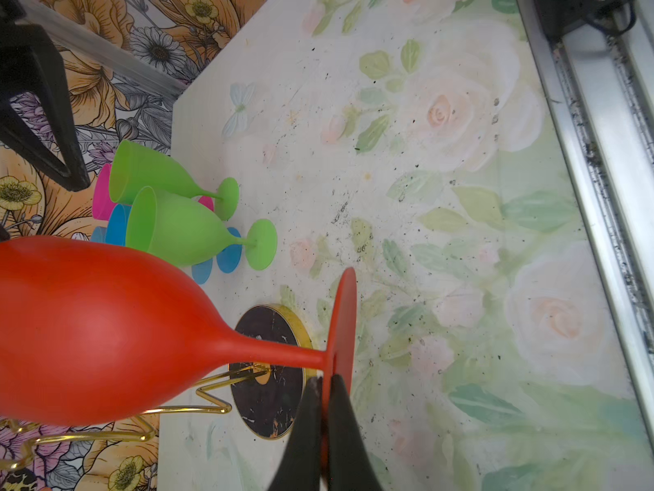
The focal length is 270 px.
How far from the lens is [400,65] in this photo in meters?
0.311

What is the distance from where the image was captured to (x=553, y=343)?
209 mm

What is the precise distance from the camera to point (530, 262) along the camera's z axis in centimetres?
22.1

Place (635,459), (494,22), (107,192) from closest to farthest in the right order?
(635,459), (494,22), (107,192)

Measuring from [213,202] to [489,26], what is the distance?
0.475m

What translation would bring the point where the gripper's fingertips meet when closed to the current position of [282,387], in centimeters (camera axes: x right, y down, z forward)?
(-5.4, 11.4, 24.8)

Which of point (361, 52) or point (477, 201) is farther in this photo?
point (361, 52)

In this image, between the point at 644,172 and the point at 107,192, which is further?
the point at 107,192

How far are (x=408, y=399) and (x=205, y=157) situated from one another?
54.5 centimetres

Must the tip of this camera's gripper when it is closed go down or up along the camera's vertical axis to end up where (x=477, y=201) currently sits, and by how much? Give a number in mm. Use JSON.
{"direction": "up", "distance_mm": 85}

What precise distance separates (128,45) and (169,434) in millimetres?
803

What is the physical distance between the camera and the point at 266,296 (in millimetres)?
410

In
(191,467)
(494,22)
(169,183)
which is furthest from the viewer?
(191,467)

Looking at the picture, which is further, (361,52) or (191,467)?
(191,467)

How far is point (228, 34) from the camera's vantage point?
63.2cm

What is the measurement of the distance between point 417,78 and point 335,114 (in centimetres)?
11.1

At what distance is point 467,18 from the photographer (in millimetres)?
269

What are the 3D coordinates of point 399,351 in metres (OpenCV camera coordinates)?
(0.073, 0.098, 0.279)

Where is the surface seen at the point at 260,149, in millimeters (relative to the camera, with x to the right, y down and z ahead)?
(-111, -151, 456)

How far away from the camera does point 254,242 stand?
434 millimetres

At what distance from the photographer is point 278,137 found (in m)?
0.430

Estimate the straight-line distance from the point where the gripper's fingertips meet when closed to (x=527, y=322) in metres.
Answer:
0.201

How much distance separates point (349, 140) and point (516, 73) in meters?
0.175

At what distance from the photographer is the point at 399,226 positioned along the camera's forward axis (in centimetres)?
29.2

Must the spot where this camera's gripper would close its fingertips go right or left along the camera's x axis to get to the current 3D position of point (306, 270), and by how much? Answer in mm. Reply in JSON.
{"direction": "left", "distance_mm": 26}

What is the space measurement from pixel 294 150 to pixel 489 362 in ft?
1.103

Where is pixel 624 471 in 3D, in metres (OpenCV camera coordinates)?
(0.191, 0.135, 0.183)
